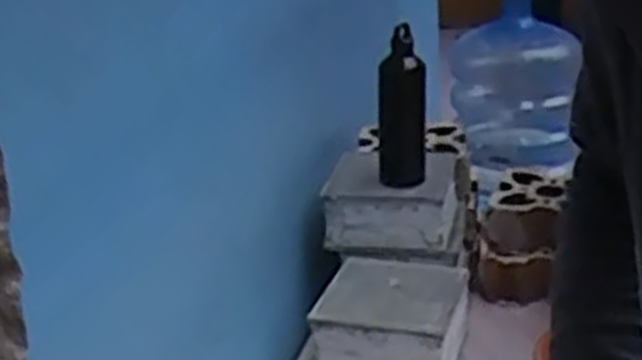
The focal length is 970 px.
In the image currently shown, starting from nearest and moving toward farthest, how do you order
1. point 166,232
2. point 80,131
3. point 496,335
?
point 80,131, point 166,232, point 496,335

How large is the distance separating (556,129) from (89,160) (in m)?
1.24

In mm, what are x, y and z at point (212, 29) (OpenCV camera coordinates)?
(-168, -234, 1520)

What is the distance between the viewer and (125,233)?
112.4cm

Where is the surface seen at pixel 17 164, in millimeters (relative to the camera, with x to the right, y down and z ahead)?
(-252, -13, 821)

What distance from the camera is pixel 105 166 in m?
1.09

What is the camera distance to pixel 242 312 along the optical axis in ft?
4.79

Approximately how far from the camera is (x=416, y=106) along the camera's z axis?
1505mm

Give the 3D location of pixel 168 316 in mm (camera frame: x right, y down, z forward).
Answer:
(-188, 170, 1222)

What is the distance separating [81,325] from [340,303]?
0.50 meters

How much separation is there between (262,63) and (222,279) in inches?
17.49

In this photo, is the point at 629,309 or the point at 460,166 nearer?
the point at 629,309

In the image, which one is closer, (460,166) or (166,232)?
(166,232)

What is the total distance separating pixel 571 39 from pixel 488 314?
64.7cm

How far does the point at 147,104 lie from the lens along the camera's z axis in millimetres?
1264

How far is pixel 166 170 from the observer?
130.7 cm

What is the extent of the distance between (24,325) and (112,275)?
9.74 inches

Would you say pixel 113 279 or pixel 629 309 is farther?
pixel 113 279

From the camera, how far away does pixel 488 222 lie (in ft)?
5.76

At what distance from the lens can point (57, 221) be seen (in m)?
0.92

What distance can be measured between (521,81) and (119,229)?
117.9 centimetres

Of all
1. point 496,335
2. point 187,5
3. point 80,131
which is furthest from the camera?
point 496,335

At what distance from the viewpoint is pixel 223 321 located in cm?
138.8
